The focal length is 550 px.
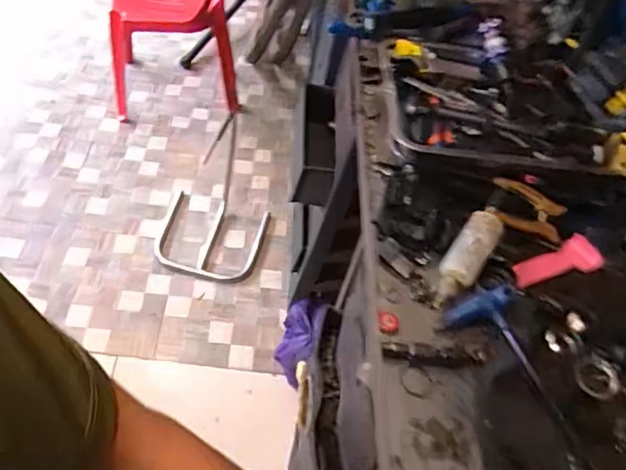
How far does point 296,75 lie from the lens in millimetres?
2565

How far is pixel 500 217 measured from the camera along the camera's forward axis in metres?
0.74

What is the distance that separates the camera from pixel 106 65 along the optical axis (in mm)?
2150

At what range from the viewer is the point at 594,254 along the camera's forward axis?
756 mm

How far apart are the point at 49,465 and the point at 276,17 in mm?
2481

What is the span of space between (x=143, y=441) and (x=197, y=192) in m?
1.68

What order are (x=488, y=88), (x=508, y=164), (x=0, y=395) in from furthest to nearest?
1. (x=488, y=88)
2. (x=508, y=164)
3. (x=0, y=395)

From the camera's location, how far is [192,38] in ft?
7.60

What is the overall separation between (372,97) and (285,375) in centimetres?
83.8

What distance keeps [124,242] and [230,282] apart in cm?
37.3

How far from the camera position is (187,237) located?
5.651 feet

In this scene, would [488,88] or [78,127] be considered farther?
[78,127]

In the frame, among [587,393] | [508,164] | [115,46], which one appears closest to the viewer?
[587,393]

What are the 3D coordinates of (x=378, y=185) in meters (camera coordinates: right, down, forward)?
(0.093, -0.073, 0.805)

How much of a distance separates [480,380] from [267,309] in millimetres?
1037

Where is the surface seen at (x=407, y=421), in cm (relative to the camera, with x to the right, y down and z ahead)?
(9.5, 19.1, 60.7)

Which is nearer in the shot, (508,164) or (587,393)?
(587,393)

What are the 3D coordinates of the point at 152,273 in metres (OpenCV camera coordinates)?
(-0.492, 0.115, 1.650)

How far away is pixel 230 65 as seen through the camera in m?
2.21

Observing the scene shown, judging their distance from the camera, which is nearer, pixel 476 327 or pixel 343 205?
pixel 476 327

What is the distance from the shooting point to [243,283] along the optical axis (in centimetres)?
167.8

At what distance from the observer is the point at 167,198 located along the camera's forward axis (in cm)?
186.8

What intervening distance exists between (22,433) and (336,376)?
0.72 m
